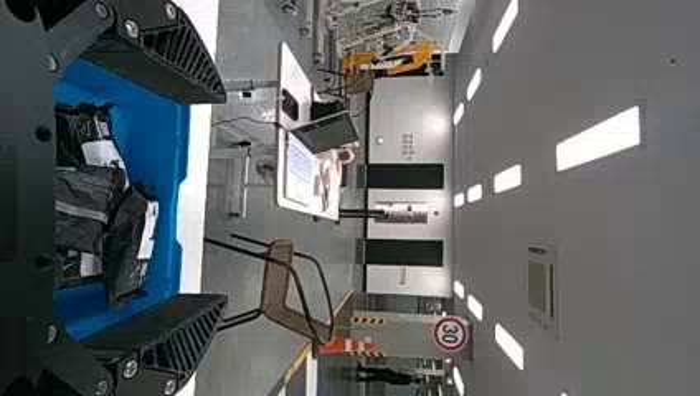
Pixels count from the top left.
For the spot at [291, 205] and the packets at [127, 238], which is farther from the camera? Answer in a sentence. The spot at [291, 205] lies farther out.
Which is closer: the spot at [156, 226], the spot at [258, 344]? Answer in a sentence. It looks like the spot at [156, 226] is nearer.
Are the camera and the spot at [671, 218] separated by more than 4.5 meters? No
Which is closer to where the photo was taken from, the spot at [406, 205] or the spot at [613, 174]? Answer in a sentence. I'd say the spot at [613, 174].
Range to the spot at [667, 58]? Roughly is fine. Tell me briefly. 2.2 meters.
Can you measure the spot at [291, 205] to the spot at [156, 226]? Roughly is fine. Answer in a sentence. It comes to 0.9 meters.
